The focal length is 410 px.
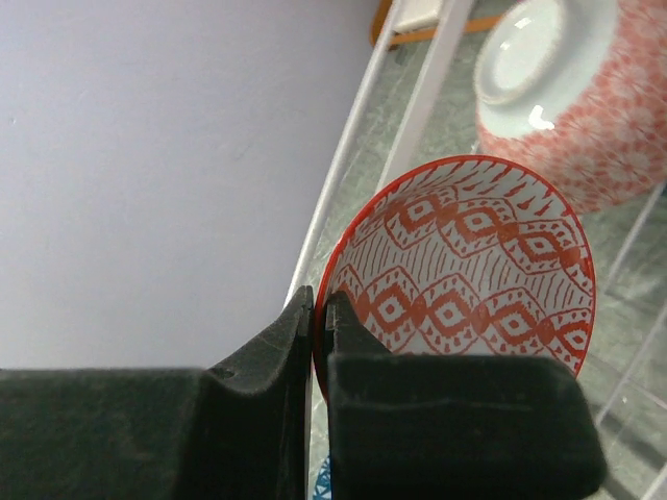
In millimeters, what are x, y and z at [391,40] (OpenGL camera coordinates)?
(59, 246, -485)

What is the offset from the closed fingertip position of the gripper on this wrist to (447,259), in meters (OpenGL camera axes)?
(0.049, 0.011, -0.026)

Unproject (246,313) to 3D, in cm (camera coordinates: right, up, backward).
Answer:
(-15.7, -10.9, -67.7)

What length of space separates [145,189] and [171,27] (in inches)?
8.16

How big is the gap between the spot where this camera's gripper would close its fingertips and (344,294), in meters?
0.015

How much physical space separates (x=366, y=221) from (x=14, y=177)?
1.819 ft

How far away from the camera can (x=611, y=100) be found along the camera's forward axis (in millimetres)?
150

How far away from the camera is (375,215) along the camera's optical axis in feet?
0.514

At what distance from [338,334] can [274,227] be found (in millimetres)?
547

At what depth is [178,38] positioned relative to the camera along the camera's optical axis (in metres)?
0.498

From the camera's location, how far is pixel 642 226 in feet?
0.683

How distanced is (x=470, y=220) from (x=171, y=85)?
0.478 m

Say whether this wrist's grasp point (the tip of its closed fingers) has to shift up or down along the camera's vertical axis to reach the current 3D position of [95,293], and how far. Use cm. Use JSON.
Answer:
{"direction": "down", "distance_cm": 5.1}

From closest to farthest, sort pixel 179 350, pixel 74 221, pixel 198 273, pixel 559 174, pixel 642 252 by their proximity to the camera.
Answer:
pixel 559 174 → pixel 642 252 → pixel 74 221 → pixel 198 273 → pixel 179 350

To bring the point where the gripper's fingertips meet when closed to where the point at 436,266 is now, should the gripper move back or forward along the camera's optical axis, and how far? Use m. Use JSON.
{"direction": "forward", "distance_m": 0.026}

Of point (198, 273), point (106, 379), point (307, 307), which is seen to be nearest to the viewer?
point (106, 379)

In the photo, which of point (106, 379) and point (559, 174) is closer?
point (106, 379)

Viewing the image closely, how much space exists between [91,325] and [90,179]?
0.224 metres

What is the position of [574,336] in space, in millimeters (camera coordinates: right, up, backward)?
(95, -37, -166)

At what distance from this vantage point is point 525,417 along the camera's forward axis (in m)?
0.031

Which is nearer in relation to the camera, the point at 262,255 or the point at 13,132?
the point at 13,132

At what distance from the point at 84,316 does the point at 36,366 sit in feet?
0.356

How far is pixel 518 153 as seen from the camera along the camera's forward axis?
0.182m

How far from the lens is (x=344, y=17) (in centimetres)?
53.9

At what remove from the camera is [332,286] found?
14.0cm

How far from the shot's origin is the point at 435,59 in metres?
0.225

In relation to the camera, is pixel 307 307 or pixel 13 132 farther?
pixel 13 132
